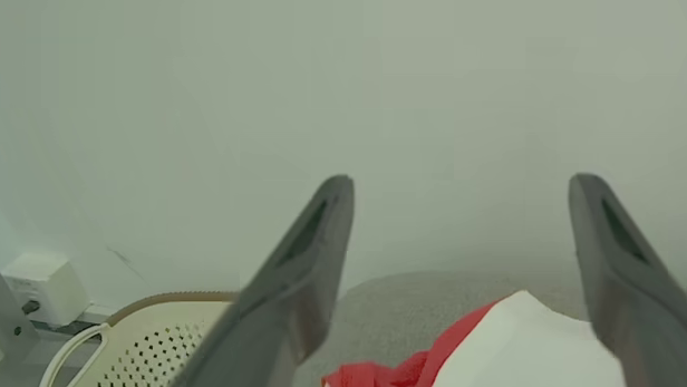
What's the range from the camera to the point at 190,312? About 69.2 centimeters
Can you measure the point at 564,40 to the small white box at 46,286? About 68.4 centimeters
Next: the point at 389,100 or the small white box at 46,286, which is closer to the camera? The point at 389,100
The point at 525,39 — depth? About 40.4 centimeters
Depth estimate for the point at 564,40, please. About 39.4 centimeters
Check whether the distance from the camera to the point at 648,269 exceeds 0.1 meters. No
